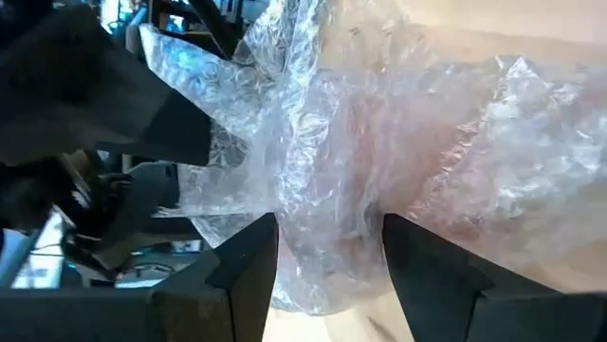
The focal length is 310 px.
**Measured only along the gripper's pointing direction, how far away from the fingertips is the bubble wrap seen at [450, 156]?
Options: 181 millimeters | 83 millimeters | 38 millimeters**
38 millimeters

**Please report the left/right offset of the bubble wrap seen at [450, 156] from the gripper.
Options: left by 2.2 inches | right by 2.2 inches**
right by 2.2 inches

